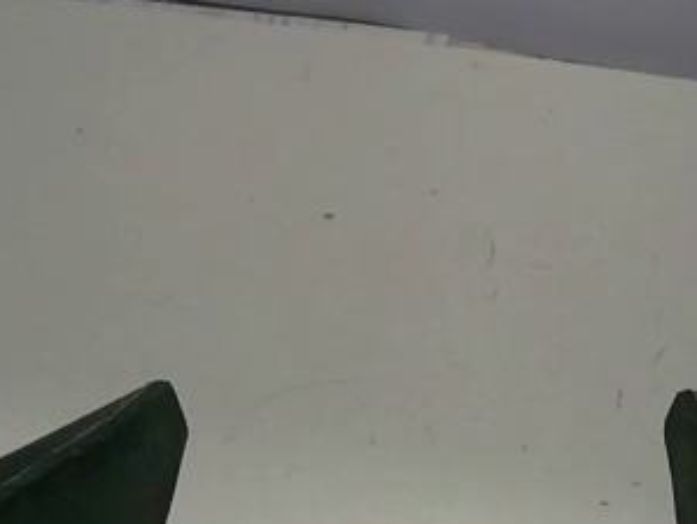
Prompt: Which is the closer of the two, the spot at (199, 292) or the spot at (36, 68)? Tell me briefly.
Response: Pretty sure it's the spot at (199, 292).

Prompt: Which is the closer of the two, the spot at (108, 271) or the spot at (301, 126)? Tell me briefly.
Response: Pretty sure it's the spot at (108, 271).

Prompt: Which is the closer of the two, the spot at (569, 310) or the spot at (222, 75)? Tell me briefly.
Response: Pretty sure it's the spot at (569, 310).

